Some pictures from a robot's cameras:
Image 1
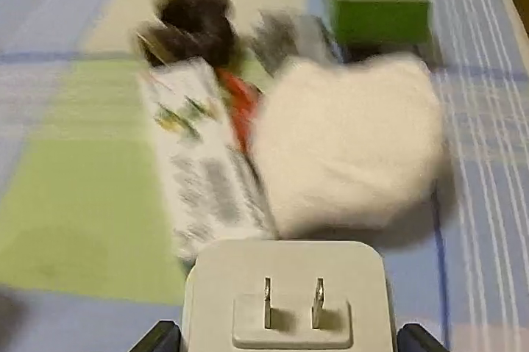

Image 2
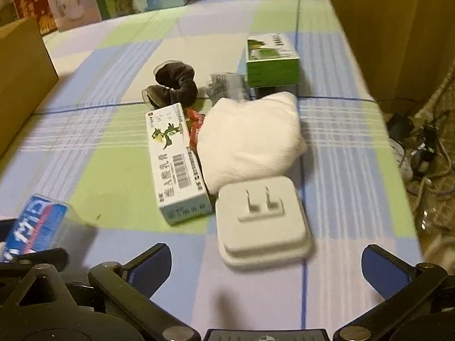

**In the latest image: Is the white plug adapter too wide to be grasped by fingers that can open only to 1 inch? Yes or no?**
yes

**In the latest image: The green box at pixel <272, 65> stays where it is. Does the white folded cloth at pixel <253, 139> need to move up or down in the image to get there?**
up

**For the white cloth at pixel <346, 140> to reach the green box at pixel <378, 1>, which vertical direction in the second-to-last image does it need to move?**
up

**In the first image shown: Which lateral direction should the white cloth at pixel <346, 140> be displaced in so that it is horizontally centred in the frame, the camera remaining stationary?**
left

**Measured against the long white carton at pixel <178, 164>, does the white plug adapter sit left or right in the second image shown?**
right

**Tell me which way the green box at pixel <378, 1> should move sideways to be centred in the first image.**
left

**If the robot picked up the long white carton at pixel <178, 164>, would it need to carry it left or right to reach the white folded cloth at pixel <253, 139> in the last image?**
right

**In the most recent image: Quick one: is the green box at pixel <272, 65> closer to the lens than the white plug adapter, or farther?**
farther

